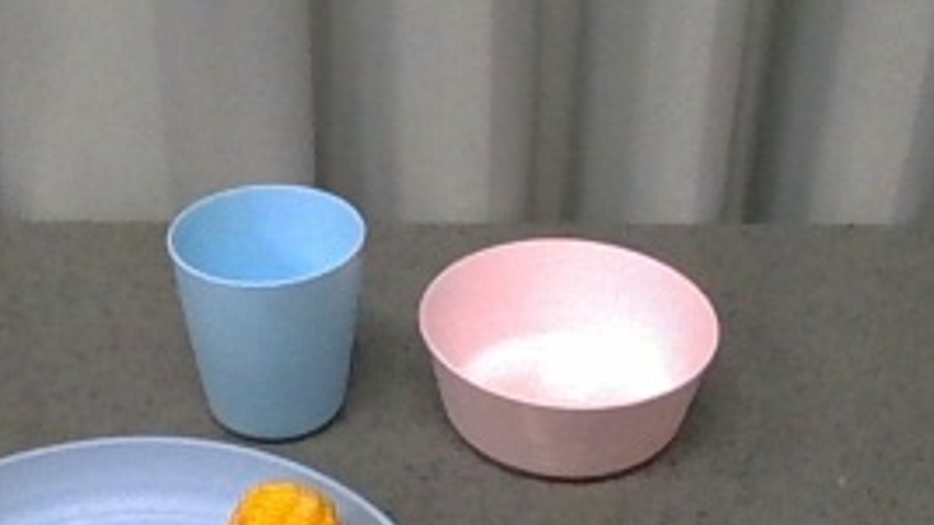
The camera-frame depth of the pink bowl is 60.8 centimeters.
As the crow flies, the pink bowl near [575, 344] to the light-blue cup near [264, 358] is 14.7 centimeters.
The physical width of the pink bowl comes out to 11.3 centimeters.
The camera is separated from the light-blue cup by 53.8 centimeters.
